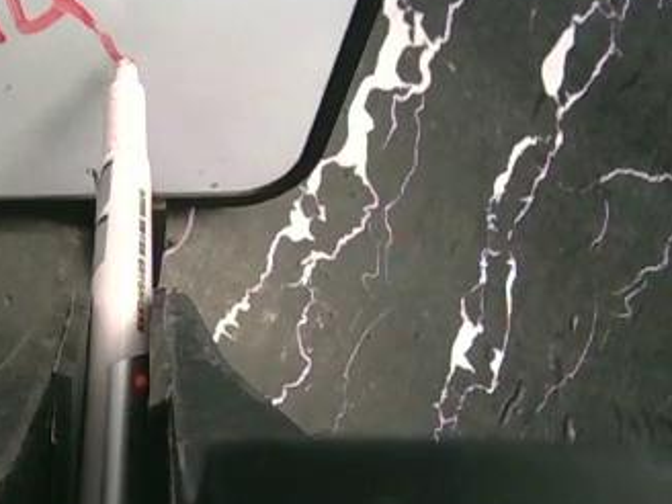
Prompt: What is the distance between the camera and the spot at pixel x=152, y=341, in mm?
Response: Somewhere near 129mm.

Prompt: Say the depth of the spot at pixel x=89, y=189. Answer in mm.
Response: Maybe 222mm.

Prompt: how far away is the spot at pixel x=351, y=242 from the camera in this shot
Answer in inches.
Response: I'd estimate 11.0in.

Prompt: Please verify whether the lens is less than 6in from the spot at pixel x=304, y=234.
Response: no

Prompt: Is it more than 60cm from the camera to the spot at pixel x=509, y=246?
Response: no

